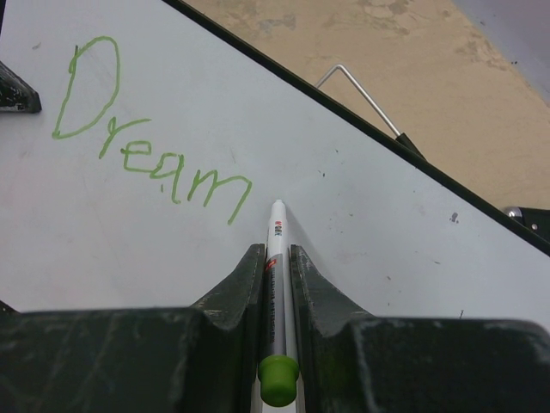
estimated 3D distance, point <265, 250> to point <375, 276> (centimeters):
10
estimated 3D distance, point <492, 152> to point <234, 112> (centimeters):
37
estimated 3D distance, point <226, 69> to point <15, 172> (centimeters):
18
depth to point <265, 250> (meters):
0.14
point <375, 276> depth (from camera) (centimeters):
21
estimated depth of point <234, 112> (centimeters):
19
